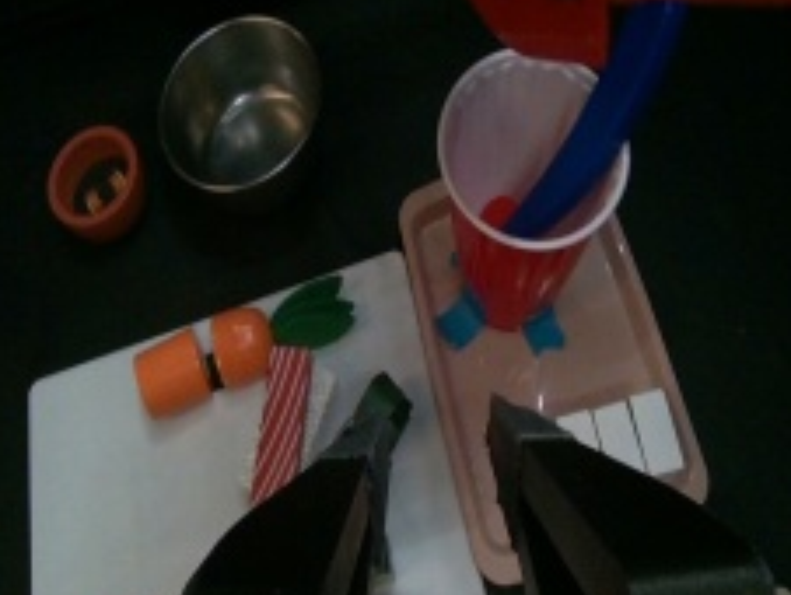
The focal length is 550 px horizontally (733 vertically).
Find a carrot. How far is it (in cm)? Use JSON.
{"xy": [243, 355], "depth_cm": 33.8}
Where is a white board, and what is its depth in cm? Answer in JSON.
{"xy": [173, 565], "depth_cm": 32.7}
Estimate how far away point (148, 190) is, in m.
0.413
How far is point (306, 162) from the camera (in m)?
0.378
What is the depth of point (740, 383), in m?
0.347
